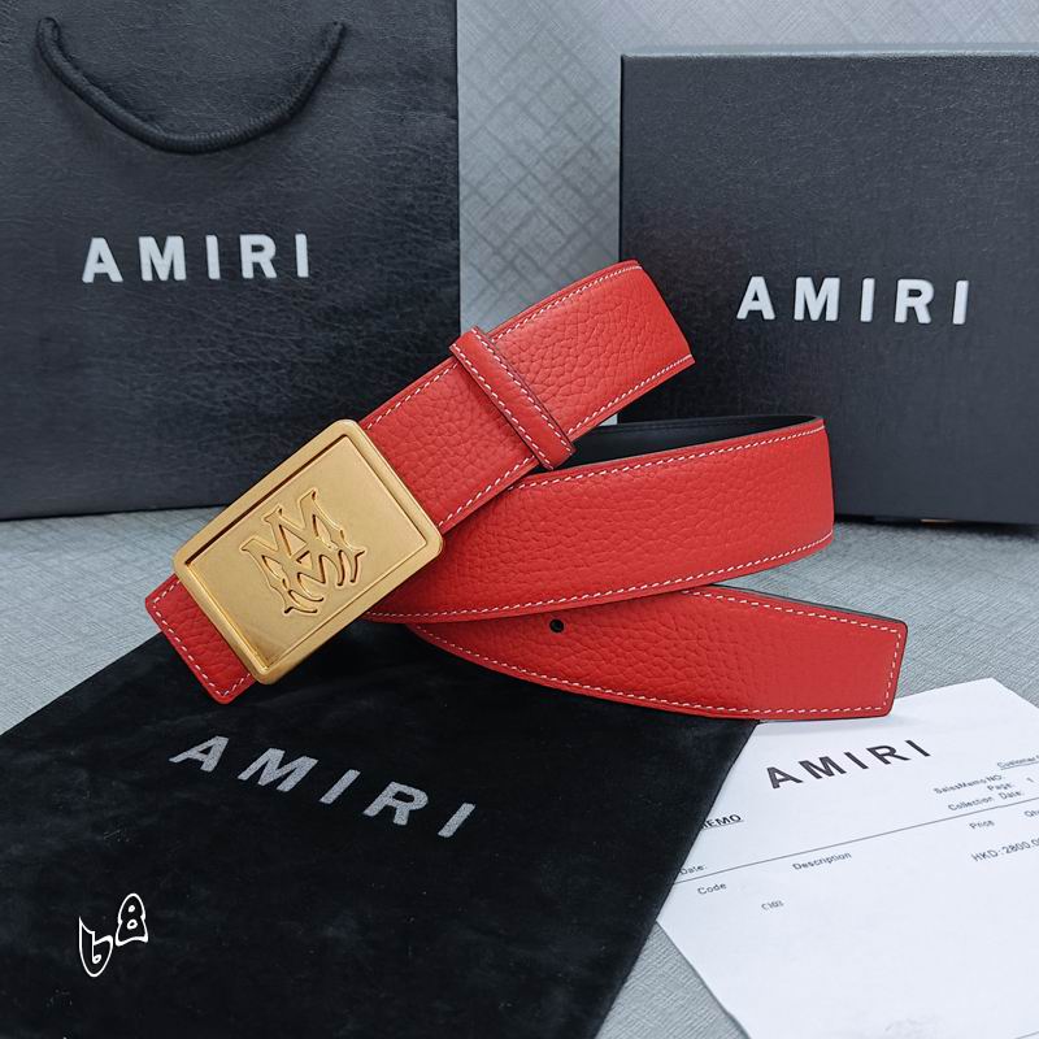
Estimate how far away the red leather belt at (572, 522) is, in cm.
38.2
